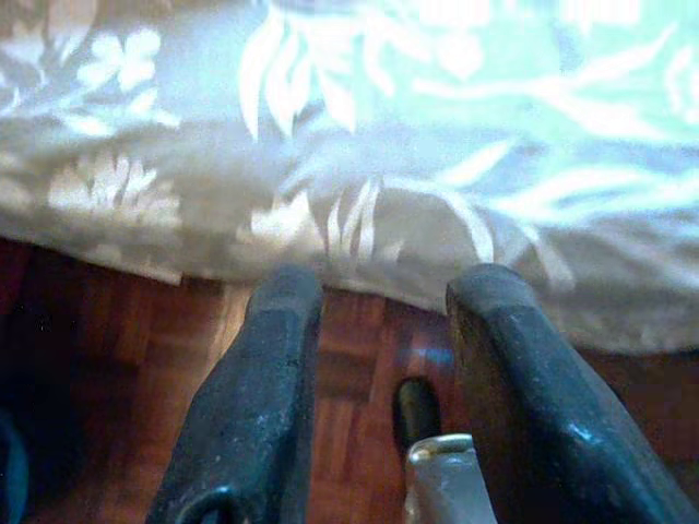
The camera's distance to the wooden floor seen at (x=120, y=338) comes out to 78.1 cm.
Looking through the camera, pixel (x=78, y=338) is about 80.2 cm away.
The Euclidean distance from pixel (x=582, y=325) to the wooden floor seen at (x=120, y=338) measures 74.5 cm.
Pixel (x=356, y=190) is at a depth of 28.9 cm.
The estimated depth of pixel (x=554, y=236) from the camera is 27.9 cm.
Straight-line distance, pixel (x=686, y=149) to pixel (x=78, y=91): 40.4 cm.
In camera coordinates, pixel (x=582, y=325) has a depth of 33.1 cm.
